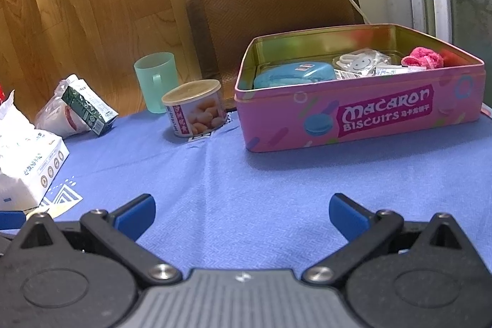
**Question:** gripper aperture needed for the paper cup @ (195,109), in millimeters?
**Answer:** Approximately 77 mm.

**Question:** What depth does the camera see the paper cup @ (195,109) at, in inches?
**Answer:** It's roughly 13.4 in from the lens.

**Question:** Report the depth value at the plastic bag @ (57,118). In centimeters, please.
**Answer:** I'd say 48.0 cm.

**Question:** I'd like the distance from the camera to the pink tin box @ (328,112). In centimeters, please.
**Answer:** Depth: 24.6 cm.

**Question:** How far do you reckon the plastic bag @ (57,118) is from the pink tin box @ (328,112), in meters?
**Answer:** Close to 0.539 m.

